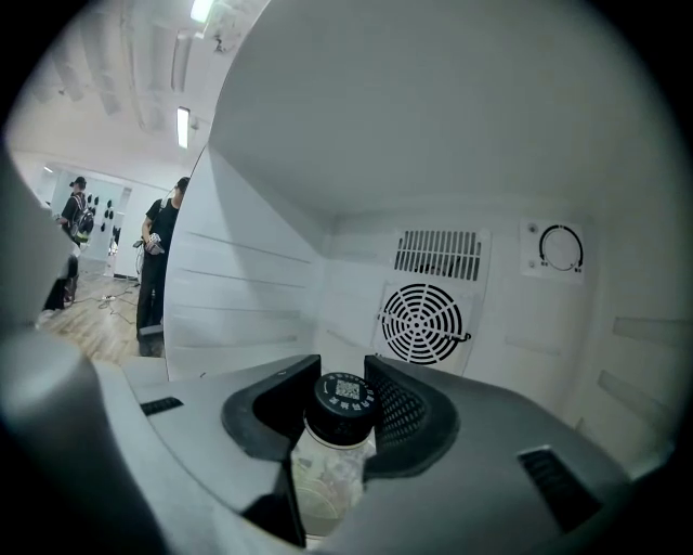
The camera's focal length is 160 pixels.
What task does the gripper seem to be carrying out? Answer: Moving a bottle into or out of a fridge
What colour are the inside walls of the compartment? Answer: White
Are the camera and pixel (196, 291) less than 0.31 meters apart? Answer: Yes
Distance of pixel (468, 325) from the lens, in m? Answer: About 0.126 meters
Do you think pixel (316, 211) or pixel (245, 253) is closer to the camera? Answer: Pixel (245, 253)
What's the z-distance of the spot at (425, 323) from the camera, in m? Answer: About 0.146 meters
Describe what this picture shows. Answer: A gripper holds a capped bottle inside a white fridge-like compartment with vents on its back wall, while people in dark clothes stand in a room to the left.
